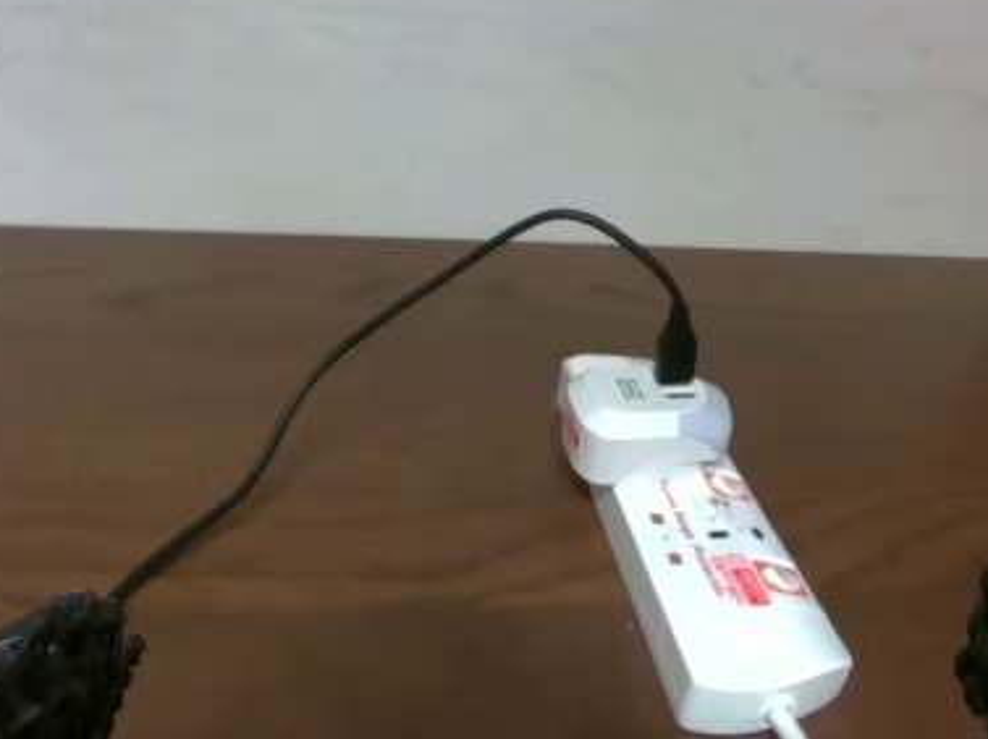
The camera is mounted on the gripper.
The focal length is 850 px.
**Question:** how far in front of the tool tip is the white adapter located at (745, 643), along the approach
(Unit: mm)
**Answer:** about 148 millimetres

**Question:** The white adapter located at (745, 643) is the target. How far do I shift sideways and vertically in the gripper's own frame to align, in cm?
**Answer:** 7.6 centimetres right, 13.9 centimetres down

